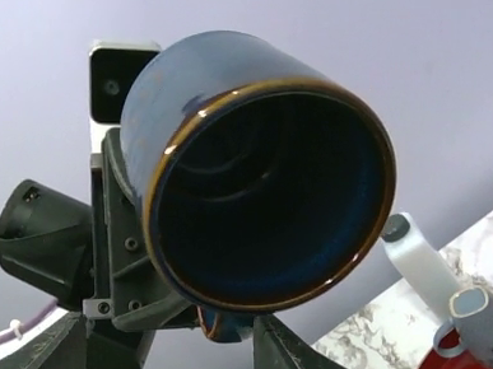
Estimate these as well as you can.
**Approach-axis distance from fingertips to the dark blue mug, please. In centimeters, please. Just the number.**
4.9

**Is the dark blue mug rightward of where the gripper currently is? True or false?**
true

